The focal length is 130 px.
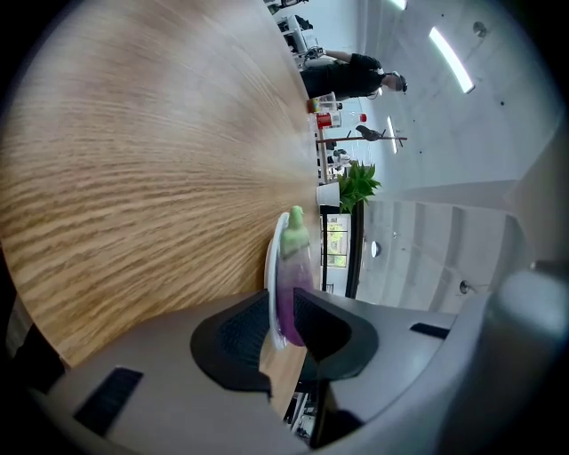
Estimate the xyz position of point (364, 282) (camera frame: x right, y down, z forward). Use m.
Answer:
(4.065, 2.874, 5.925)

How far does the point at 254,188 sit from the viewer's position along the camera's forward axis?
111mm

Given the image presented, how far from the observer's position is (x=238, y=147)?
87mm

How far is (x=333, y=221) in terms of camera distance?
5.825m

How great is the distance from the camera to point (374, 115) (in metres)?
3.326

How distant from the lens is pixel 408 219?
10.863 ft

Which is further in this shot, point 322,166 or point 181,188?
point 322,166

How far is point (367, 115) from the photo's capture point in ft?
11.308

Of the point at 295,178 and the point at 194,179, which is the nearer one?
the point at 194,179

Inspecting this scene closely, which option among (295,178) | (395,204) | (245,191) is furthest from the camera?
(395,204)

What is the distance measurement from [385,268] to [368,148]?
4.672 metres

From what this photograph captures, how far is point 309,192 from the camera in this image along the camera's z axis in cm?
39.7

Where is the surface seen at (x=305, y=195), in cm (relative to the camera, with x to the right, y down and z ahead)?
(5.4, -7.8, 33.2)

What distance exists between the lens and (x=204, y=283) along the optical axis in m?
0.062

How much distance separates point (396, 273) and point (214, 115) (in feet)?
19.110

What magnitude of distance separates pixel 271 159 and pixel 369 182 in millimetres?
482

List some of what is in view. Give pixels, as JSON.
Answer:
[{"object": "eggplant", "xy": [293, 284]}]

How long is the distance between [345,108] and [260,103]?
5.886m
